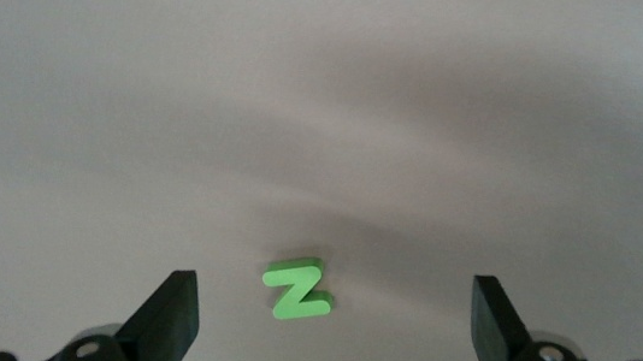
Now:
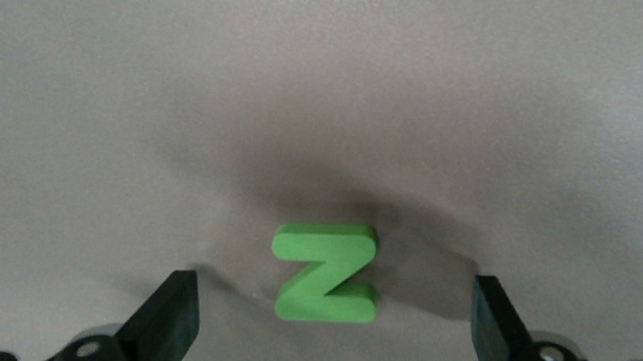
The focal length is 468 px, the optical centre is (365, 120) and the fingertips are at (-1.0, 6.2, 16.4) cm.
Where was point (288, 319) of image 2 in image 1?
[283, 318]
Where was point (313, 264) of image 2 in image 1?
[289, 286]
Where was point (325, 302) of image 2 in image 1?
[301, 306]
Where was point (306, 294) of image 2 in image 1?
[289, 302]
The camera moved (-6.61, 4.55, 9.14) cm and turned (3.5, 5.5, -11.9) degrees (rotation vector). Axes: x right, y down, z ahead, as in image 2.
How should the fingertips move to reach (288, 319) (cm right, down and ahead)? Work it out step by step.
Match in image 1: (283, 318)
Lens distortion: small
Corrected for the turn = (283, 318) rotated by (-3.5, -5.5, 11.9) degrees = (188, 331)
Shift in x = 188 − 288 = -100 px
Pixels from centre = 188 − 365 = -177 px
Depth = (focal length × move right − pixels from centre × move ahead) ÷ shift = (468 × (-6.61) − (-177) × 9.14) ÷ (-100) = (-3093.48 − (-1617.78)) ÷ (-100) = -1475.7 ÷ (-100) = 14.8 cm
Right of the camera = (x − centre x) × depth ÷ focal length = (288 − 365) × 14.8 ÷ 468 = -2.4 cm
Down from the camera = (y − centre y) × depth ÷ focal length = (319 − 120) × 14.8 ÷ 468 = 6.3 cm
Offset = (right, down, depth) − fingertips = (-2.4, 6.3, 14.8) − (-1.0, 6.2, 16.4) = (-1.4, 0.1, -1.6) cm
Between the fingers? yes
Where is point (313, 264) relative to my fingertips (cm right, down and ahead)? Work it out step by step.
Match in image 1: (289, 286)
Lens distortion: small
Corrected for the turn = (289, 286) rotated by (-3.5, -5.5, 11.9) degrees = (202, 298)
Shift in x = 202 − 313 = -111 px
Pixels from centre = 202 − 365 = -163 px
Depth = (focal length × move right − pixels from centre × move ahead) ÷ shift = (468 × (-6.61) − (-163) × 9.14) ÷ (-111) = (-3093.48 − (-1489.82)) ÷ (-111) = -1603.66 ÷ (-111) = 14.4 cm
Right of the camera = (x − centre x) × depth ÷ focal length = (313 − 365) × 14.4 ÷ 468 = -1.6 cm
Down from the camera = (y − centre y) × depth ÷ focal length = (264 − 120) × 14.4 ÷ 468 = 4.4 cm
Offset = (right, down, depth) − fingertips = (-1.6, 4.4, 14.4) − (-1.0, 6.2, 16.4) = (-0.6, -1.8, -2.0) cm
Between the fingers? no
